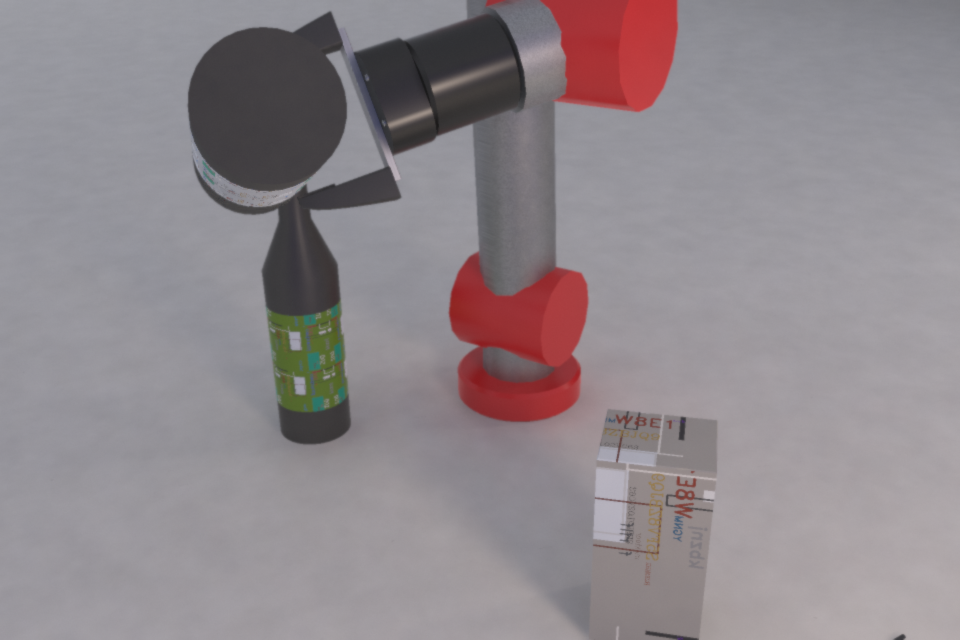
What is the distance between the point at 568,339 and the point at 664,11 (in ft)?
1.360

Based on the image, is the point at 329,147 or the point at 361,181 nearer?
the point at 329,147

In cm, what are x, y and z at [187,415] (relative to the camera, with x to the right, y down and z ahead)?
(-32.5, 10.6, 109.1)

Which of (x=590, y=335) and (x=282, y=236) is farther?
(x=590, y=335)

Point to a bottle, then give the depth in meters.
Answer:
(306, 329), 0.976 meters

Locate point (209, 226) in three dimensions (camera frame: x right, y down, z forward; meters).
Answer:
(-0.452, -0.156, 1.642)

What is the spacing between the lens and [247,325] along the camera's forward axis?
4.253 feet

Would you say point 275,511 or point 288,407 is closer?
point 275,511

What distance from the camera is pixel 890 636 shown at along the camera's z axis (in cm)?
77.2

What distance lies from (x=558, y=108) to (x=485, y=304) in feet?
4.611

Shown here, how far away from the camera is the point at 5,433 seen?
1.063m

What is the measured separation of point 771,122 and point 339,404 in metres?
1.513

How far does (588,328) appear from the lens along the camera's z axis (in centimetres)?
127.3

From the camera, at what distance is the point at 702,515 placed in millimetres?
700

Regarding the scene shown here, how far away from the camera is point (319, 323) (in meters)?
0.979

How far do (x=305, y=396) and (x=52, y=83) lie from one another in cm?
208.2

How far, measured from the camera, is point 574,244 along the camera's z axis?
1.543 metres

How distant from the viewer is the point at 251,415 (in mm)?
1089
